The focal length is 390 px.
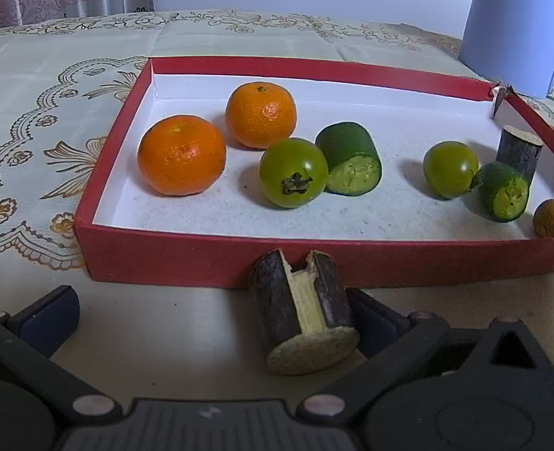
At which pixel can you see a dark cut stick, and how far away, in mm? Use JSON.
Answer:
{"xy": [518, 153], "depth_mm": 238}

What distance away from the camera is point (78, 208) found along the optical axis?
0.139 meters

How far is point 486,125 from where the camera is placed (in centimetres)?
31.3

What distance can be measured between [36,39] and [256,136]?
1.276ft

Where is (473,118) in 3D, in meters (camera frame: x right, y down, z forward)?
(0.183, -0.092, 0.319)

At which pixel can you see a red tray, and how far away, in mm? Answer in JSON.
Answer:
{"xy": [163, 259], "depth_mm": 146}

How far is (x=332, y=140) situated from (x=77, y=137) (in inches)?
6.56

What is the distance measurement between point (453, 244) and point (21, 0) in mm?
988

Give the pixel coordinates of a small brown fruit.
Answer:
[552, 219]

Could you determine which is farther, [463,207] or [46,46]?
[46,46]

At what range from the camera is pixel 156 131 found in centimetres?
18.5

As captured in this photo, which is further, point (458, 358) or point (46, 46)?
point (46, 46)

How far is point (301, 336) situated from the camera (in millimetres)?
119

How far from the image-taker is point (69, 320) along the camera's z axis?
0.126 m

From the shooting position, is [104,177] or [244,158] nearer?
[104,177]

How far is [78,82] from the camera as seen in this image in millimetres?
306

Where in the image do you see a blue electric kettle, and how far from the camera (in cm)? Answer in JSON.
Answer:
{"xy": [525, 10], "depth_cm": 37.6}

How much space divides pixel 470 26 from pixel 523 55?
0.291 feet

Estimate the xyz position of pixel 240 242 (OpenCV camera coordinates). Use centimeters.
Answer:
(-1.3, 0.6, 14.0)

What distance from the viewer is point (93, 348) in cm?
13.2

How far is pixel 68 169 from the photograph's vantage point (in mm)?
210
